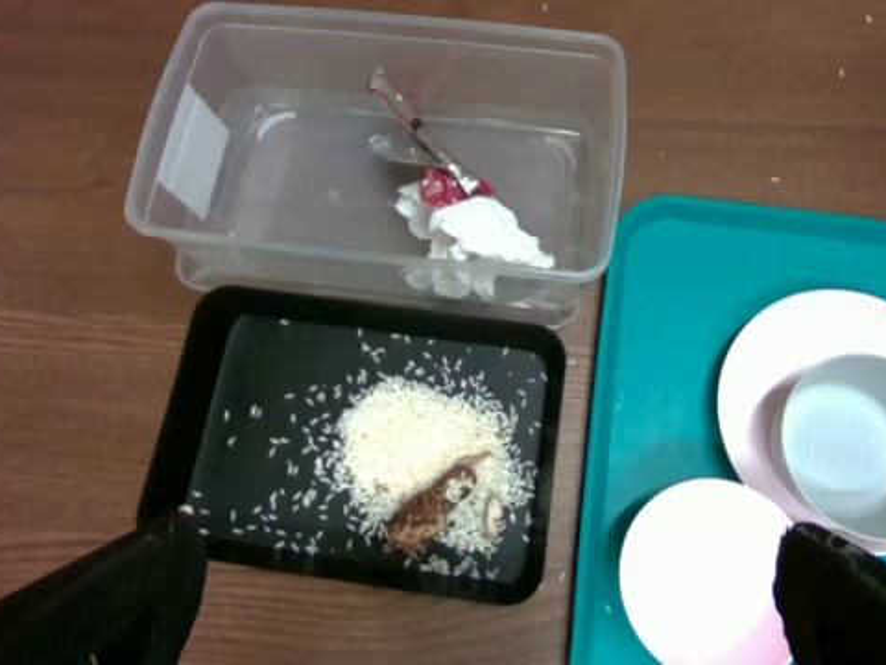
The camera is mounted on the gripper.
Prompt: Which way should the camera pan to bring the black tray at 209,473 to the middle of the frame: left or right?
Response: left

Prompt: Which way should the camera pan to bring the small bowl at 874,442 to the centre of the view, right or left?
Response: right

